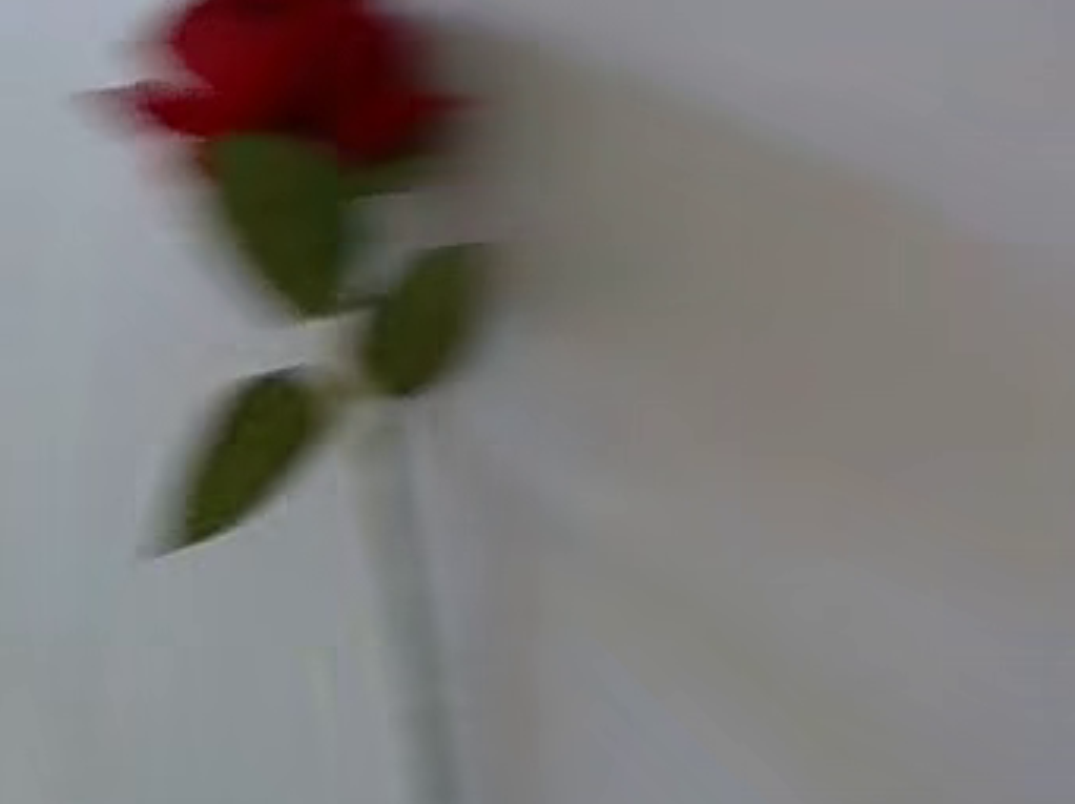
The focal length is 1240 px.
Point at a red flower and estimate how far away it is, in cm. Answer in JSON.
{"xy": [313, 48], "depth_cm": 32.3}
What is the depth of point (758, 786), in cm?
31.7
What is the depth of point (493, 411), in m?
0.363
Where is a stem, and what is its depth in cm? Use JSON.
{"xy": [392, 528], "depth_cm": 37.4}
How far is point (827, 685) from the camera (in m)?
0.312
